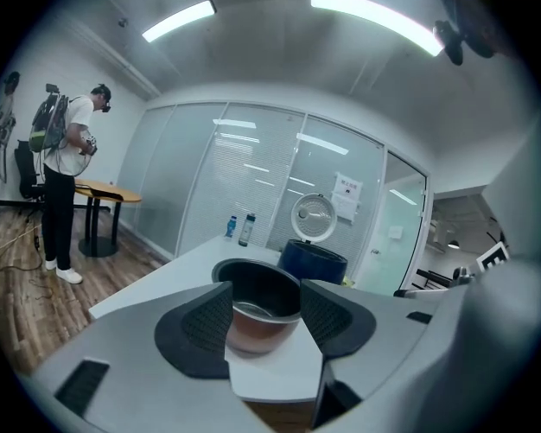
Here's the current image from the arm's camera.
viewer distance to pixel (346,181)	132 cm
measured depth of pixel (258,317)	18 cm
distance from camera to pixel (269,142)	140 cm
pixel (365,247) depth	130 cm
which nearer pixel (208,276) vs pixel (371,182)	pixel (208,276)
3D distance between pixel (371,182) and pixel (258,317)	173 cm
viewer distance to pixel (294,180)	137 cm
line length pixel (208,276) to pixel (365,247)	157 cm
